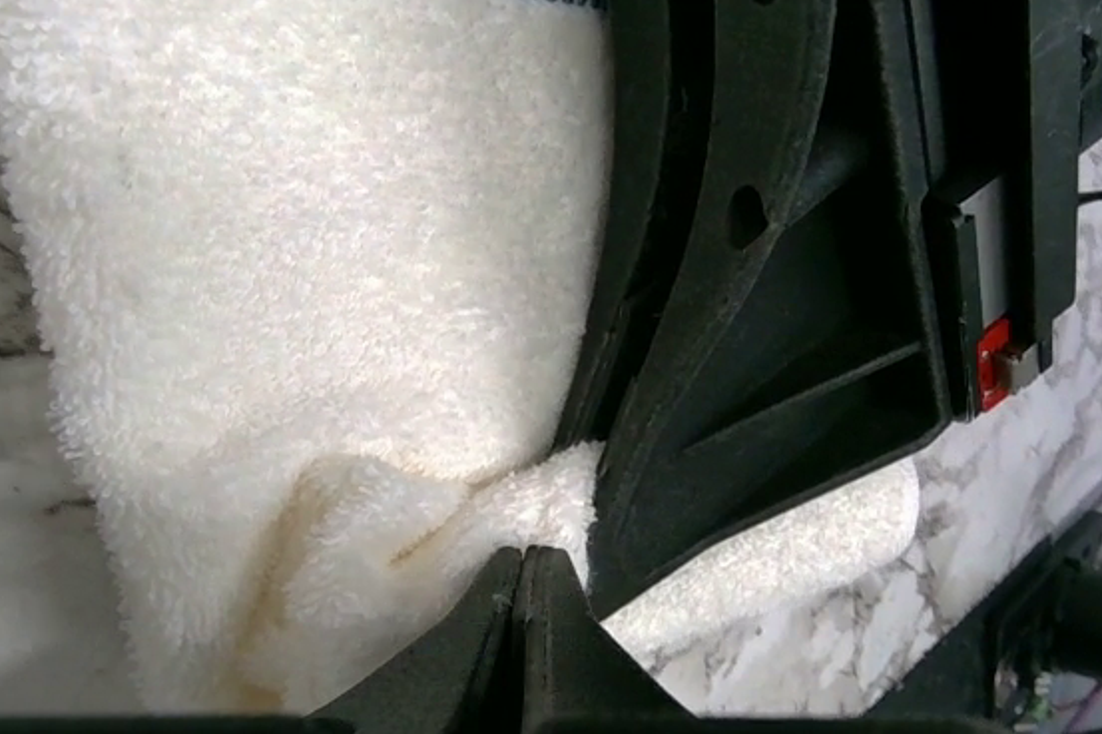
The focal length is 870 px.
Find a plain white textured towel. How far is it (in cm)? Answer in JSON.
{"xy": [307, 142], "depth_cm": 12.8}
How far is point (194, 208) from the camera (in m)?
0.119
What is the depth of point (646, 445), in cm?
15.4
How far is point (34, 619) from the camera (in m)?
0.117
